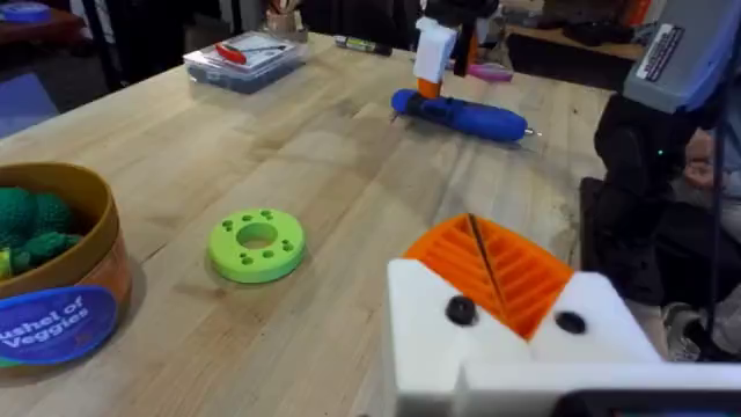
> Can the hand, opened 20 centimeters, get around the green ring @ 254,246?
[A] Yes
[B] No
[A] Yes
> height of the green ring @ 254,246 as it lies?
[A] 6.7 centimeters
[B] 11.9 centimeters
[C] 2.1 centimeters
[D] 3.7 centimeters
[C] 2.1 centimeters
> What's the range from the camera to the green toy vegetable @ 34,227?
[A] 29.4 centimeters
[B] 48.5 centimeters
[A] 29.4 centimeters
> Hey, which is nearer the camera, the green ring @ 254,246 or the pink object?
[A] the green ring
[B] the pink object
[A] the green ring
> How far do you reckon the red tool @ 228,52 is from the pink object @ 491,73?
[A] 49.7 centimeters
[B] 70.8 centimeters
[A] 49.7 centimeters
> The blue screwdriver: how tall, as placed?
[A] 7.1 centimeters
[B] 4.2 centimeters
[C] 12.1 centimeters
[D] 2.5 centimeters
[B] 4.2 centimeters
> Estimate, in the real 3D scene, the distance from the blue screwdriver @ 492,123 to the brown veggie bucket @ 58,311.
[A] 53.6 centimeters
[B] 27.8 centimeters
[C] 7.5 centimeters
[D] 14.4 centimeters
[A] 53.6 centimeters
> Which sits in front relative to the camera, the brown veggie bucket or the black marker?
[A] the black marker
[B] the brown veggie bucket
[B] the brown veggie bucket
